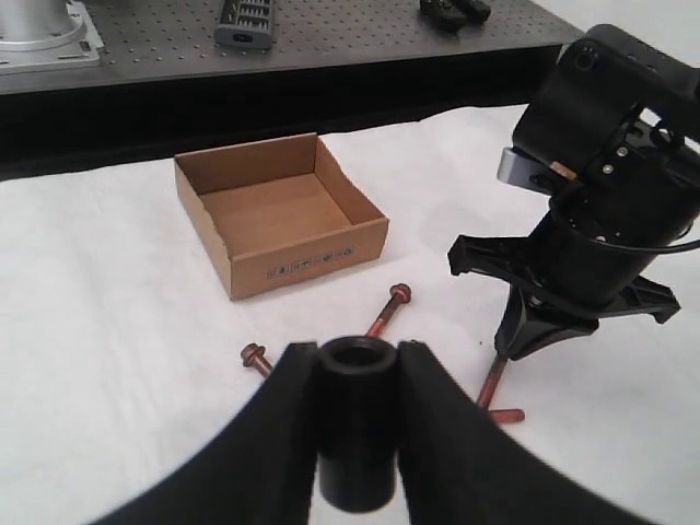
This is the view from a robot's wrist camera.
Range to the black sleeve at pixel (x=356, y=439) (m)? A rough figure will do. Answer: 0.10 m
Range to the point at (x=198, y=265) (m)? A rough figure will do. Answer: 0.47 m
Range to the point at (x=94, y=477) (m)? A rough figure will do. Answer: 0.34 m
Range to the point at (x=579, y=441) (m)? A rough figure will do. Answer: 0.40 m
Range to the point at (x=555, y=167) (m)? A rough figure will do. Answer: 0.31 m
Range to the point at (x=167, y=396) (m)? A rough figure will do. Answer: 0.38 m
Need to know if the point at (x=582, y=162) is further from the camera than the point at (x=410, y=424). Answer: Yep
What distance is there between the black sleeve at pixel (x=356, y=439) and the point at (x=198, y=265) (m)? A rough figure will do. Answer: 0.39 m
